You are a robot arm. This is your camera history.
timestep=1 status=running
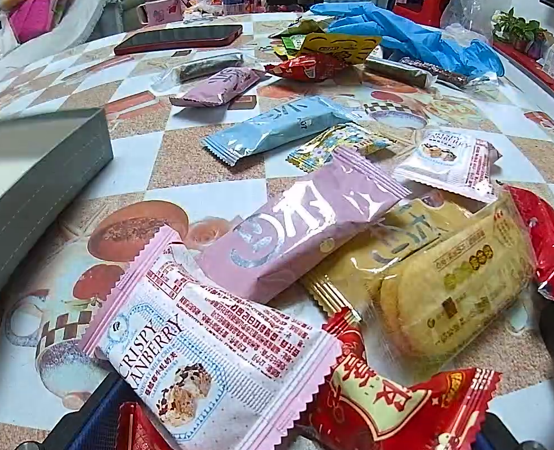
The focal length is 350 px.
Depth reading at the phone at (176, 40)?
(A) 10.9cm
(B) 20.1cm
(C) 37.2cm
(C)

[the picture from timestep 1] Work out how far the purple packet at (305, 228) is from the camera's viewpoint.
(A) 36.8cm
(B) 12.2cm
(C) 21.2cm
(B)

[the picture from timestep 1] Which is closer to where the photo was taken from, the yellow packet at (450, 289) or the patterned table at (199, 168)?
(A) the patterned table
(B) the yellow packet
(B)

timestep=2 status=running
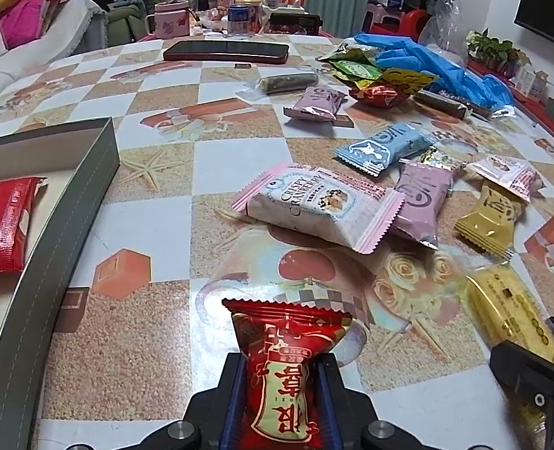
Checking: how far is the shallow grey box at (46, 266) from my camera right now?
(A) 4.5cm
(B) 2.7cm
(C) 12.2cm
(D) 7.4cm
(C)

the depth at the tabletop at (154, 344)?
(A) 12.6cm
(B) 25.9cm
(A)

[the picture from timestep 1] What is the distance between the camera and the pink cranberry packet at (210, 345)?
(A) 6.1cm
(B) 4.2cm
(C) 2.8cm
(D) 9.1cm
(D)

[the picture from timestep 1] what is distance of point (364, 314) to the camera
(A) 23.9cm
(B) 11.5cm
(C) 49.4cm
(B)

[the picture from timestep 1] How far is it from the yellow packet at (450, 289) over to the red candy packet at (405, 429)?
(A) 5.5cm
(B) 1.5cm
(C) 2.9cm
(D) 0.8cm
(A)

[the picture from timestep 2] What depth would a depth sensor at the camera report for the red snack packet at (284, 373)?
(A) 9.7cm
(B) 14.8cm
(A)

